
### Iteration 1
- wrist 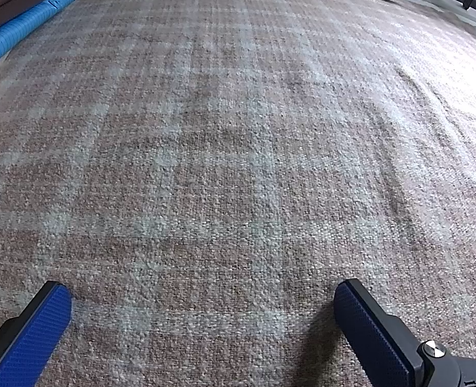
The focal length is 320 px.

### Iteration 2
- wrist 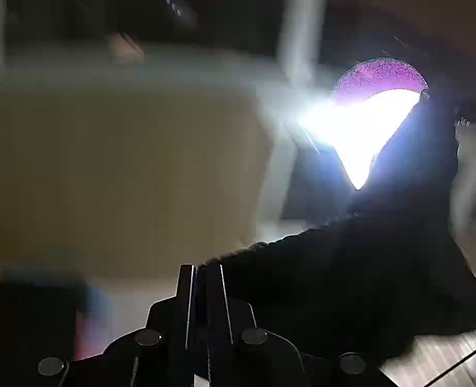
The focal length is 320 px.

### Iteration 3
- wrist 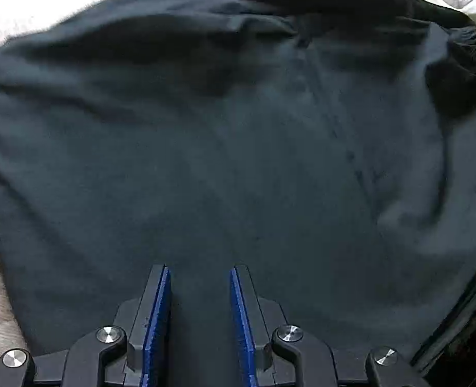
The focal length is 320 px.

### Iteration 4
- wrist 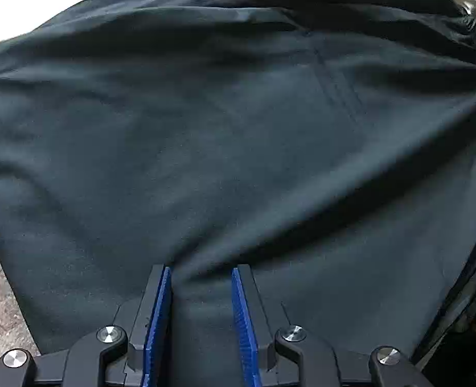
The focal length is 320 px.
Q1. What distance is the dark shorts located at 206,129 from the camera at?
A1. roughly 152 millimeters

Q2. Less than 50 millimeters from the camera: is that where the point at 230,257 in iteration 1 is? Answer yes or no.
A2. no

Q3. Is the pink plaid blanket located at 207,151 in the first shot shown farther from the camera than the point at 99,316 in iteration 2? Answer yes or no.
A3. no

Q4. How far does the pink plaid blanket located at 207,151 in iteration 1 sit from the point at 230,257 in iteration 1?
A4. roughly 52 millimeters

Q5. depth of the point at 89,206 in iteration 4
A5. roughly 123 millimeters

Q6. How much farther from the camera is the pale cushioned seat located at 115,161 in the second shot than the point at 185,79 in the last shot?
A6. 370 millimeters

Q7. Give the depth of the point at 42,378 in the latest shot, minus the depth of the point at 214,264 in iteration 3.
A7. -77 millimeters

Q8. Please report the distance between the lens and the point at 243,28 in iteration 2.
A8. roughly 615 millimeters

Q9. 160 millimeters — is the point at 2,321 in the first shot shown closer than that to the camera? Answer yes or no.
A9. yes

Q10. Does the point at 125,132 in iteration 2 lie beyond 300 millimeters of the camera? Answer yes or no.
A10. yes

